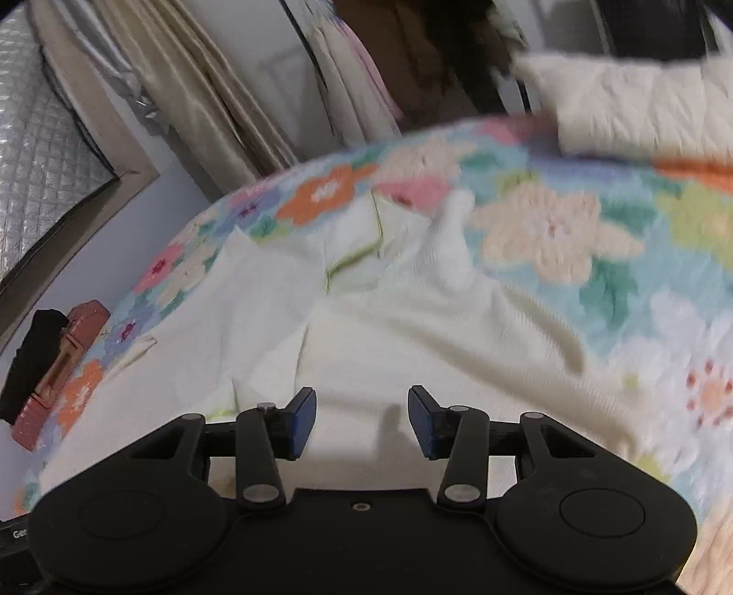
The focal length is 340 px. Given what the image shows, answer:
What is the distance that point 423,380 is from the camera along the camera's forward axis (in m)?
0.221

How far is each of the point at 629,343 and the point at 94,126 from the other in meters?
1.452

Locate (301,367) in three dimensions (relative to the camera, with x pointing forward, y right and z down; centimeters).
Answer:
(26.4, -4.5, 3.7)

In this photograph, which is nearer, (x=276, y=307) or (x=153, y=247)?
(x=276, y=307)

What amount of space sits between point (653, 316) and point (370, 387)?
0.695ft

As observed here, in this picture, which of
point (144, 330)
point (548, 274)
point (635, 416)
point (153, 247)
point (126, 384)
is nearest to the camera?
point (635, 416)

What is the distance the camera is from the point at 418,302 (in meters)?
0.261

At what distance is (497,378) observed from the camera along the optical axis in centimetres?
20.0

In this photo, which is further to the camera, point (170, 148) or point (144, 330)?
point (170, 148)

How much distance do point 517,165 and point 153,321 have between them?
0.592m

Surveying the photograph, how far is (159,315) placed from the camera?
19.90 inches

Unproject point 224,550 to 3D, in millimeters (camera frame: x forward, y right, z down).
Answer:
(42, -21, 36)

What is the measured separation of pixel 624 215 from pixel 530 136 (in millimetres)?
233

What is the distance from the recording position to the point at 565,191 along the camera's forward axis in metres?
0.297

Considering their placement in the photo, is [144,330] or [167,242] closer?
[144,330]

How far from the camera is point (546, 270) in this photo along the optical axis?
24.3cm

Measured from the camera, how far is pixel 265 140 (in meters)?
1.109

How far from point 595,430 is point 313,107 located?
1.351 metres

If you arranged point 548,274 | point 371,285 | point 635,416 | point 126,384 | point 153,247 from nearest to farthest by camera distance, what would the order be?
point 635,416 < point 548,274 < point 371,285 < point 126,384 < point 153,247

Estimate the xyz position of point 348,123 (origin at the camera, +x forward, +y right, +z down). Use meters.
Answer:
(0.799, -0.028, -0.517)

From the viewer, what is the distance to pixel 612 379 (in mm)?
165

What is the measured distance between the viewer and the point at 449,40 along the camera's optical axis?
59.0 centimetres

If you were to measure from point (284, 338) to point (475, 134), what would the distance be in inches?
17.26
